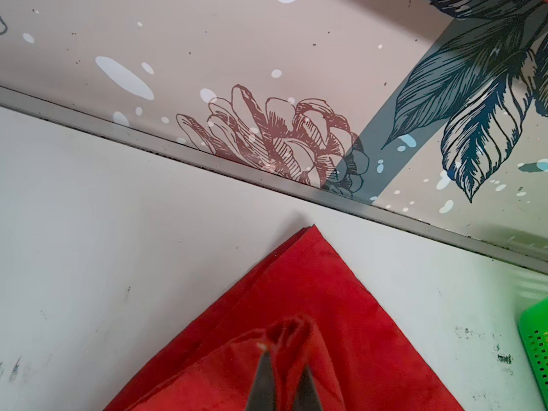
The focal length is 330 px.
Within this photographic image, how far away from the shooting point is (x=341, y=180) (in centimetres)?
47.4

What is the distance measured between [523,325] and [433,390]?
0.199m

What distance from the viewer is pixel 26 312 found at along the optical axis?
0.280 m

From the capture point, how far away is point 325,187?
487 mm

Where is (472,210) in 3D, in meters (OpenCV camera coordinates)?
(0.315, 0.006, 0.519)

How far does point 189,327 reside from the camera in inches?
12.52

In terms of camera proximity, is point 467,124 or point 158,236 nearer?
point 158,236

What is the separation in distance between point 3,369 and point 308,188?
361mm

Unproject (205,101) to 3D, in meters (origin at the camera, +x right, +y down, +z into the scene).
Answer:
(-0.080, -0.115, 0.379)

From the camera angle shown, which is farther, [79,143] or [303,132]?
[303,132]

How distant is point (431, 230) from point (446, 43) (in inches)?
12.00

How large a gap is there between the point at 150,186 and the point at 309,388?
1.068ft

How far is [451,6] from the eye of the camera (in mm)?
280

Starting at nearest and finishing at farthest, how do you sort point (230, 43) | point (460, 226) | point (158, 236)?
point (230, 43) → point (158, 236) → point (460, 226)

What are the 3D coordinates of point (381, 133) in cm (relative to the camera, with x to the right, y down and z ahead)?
(13.5, -8.6, 40.5)

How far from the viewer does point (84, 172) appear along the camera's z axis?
13.62 inches

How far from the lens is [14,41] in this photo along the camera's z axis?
329 mm

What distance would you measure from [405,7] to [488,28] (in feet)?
0.275

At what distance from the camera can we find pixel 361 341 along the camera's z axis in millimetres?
376

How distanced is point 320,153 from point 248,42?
0.557ft

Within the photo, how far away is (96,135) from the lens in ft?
1.230

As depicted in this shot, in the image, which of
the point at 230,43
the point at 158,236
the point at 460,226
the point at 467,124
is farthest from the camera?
the point at 460,226

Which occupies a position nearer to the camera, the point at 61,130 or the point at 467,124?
the point at 61,130
